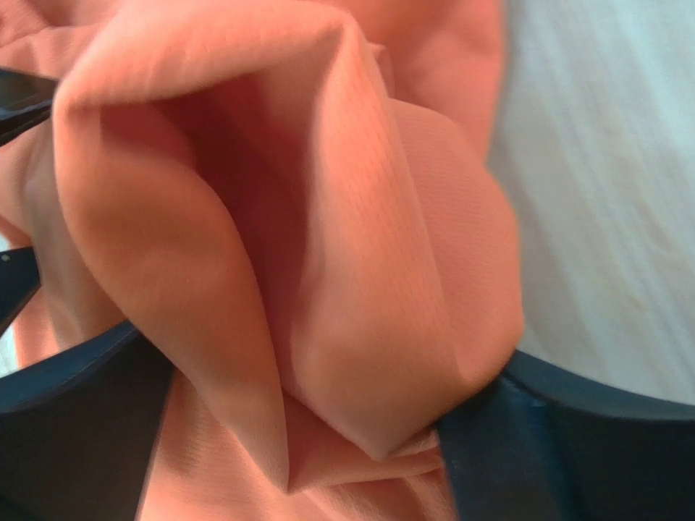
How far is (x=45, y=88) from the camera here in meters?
0.143

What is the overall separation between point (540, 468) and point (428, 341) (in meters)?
0.027

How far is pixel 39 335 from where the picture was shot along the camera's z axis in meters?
0.199

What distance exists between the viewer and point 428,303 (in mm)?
89

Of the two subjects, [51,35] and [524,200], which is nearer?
[524,200]

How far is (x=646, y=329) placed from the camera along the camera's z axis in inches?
5.32

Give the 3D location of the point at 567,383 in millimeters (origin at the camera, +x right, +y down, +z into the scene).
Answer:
(39, 22, 86)

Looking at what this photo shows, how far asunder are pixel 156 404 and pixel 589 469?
104 millimetres

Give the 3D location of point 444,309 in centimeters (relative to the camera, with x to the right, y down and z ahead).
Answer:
(1.9, 1.0, 9.3)

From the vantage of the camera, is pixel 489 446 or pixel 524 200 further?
pixel 524 200

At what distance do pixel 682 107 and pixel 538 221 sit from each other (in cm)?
4.1

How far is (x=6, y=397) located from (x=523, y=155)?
133 mm

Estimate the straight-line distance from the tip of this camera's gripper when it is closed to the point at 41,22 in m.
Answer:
0.150

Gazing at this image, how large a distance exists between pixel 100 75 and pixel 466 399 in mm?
98

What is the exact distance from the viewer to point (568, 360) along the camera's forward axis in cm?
14.4

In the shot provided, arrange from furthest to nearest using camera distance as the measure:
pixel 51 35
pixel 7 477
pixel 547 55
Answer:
pixel 51 35, pixel 547 55, pixel 7 477

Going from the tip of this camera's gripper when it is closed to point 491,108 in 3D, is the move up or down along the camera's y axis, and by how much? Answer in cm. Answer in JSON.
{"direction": "up", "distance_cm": 5.8}

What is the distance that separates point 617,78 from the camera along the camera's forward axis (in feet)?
0.408

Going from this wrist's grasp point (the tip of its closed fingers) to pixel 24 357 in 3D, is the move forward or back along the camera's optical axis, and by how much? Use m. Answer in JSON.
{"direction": "forward", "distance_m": 0.054}

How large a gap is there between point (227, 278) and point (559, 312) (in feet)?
0.319

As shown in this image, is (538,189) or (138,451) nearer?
(138,451)

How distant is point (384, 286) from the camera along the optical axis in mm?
88

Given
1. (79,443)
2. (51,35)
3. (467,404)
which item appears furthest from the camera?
(51,35)

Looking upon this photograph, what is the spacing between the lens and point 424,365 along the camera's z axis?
9.2 centimetres

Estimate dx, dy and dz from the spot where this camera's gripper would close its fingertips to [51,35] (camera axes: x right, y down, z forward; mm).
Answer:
(-93, -100, 12)

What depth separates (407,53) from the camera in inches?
5.36

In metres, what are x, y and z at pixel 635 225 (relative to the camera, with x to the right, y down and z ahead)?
(0.076, -0.009, 0.131)
